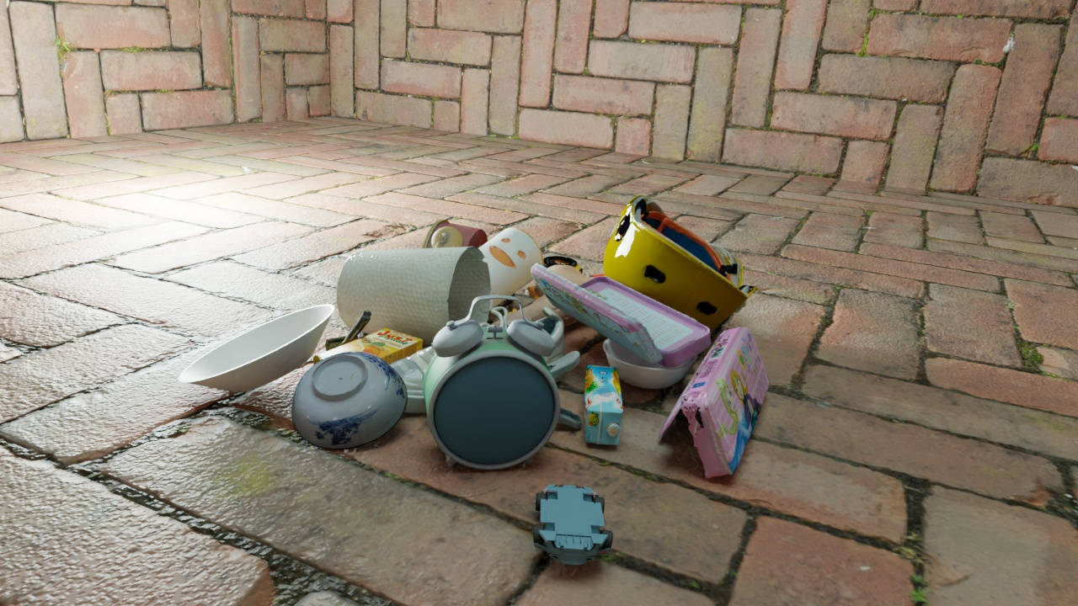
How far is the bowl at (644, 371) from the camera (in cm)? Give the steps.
Edges: (602, 346), (691, 367)
True size ≈ 10.8 cm
Apparent size = sqrt((691 - 602)^2 + (367 - 346)^2) = 91 px
Focal length ≈ 770 px
Distance = focal length * true size / apparent size = 770 * 10.8 / 91 = 91.4 cm
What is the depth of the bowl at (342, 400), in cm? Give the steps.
Edges: (291, 400), (406, 400)
True size ≈ 11.2 cm
Apparent size = 406 - 291 = 115 px
Distance = focal length * true size / apparent size = 770 * 11.2 / 115 = 75.0 cm
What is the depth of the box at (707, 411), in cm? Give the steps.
Edges: (746, 327), (709, 478)
True size ≈ 16.4 cm
Apparent size = sqrt((746 - 709)^2 + (478 - 327)^2) = 155 px
Distance = focal length * true size / apparent size = 770 * 16.4 / 155 = 81.5 cm
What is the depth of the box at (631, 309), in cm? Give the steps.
Edges: (530, 271), (700, 352)
True size ≈ 22.5 cm
Apparent size = sqrt((700 - 530)^2 + (352 - 271)^2) = 188 px
Distance = focal length * true size / apparent size = 770 * 22.5 / 188 = 92.2 cm
